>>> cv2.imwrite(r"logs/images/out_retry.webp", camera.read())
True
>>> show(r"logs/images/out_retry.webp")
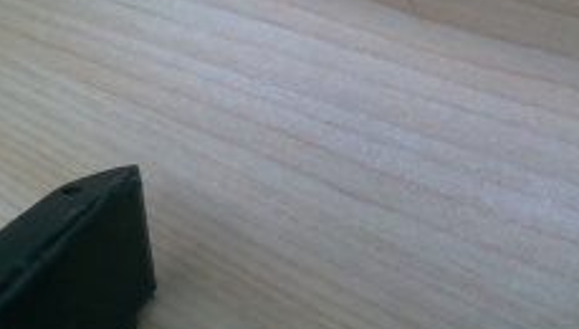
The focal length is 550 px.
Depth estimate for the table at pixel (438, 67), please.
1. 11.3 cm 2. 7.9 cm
1

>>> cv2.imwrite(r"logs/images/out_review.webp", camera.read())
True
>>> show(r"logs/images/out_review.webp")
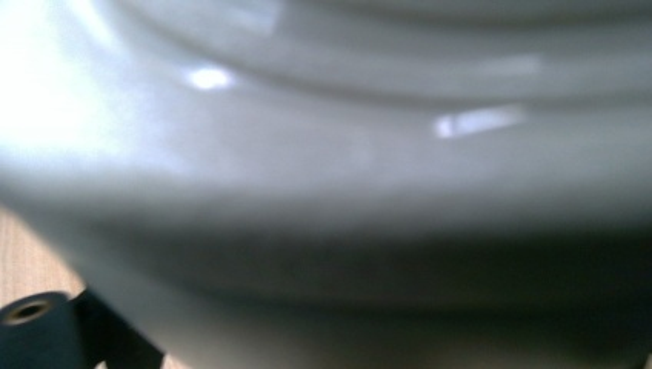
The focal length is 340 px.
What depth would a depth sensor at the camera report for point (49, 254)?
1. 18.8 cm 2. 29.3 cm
1

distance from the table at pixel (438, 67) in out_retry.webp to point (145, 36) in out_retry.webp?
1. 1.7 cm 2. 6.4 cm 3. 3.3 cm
2

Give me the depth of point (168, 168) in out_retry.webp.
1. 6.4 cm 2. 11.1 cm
2

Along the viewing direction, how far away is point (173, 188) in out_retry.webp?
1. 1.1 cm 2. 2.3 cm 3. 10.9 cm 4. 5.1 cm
3

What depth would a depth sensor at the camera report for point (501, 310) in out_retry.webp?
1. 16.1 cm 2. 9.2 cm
2

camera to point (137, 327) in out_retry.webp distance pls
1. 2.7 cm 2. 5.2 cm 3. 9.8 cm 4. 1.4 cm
3

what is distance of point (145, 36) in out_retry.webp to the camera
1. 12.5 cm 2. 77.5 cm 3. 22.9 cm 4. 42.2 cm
1

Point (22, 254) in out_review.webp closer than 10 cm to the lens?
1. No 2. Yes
1

